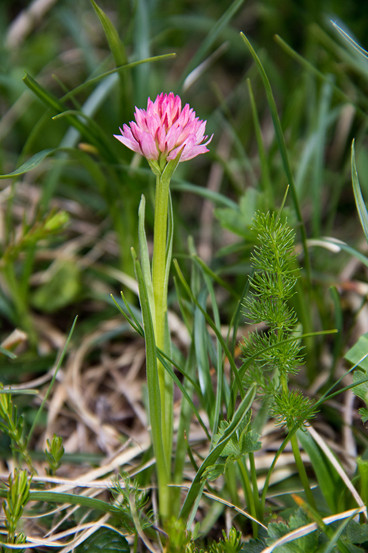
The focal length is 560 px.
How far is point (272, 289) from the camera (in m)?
0.129
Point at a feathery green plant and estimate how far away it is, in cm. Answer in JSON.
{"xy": [280, 328], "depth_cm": 12.8}
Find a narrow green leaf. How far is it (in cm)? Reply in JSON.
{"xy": [153, 378], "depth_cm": 13.1}
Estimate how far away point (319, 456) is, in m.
0.144
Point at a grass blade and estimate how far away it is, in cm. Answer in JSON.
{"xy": [281, 149], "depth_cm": 15.7}
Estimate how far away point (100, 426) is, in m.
0.179
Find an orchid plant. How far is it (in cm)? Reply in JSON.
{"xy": [163, 160], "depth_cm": 12.4}
